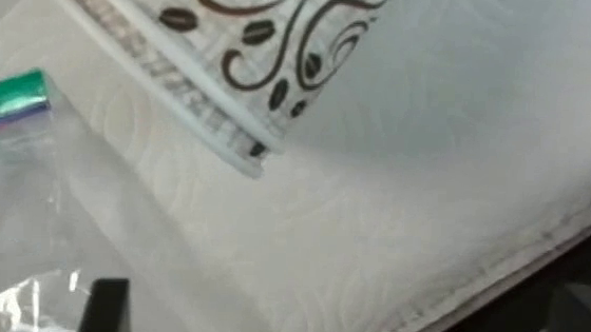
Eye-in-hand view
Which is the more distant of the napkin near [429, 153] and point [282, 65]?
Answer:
napkin near [429, 153]
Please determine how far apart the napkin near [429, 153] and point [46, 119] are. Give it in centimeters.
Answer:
13.4
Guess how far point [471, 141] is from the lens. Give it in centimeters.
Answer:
28.1
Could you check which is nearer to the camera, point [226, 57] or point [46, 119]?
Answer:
point [226, 57]
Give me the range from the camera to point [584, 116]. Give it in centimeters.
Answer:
28.1
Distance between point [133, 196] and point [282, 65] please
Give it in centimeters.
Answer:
10.7
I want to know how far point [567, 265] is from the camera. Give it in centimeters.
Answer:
28.8
